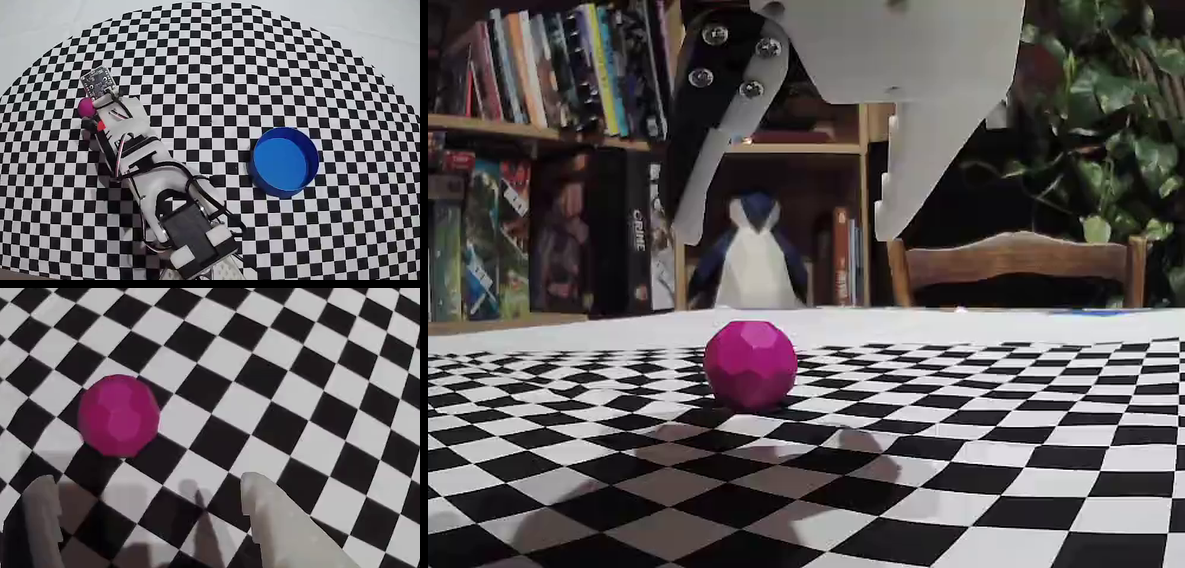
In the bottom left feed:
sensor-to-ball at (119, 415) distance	15.5 centimetres
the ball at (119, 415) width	3.3 centimetres
